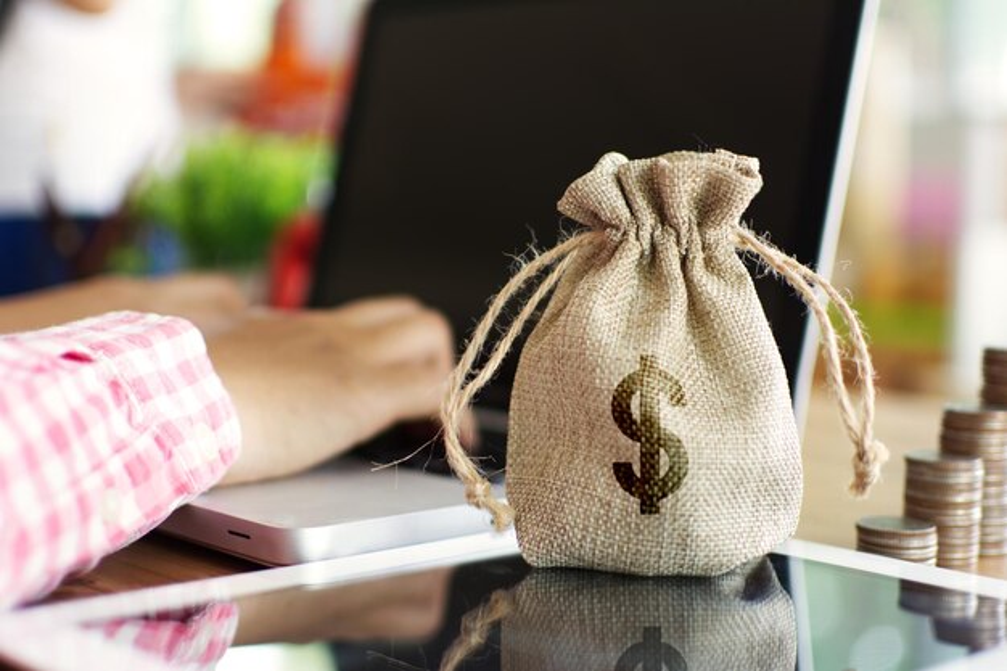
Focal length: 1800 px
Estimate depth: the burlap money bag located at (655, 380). 54.8 cm
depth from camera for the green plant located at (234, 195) 115.0 cm
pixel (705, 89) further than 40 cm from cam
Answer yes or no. yes
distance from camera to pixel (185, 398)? 59.6 cm
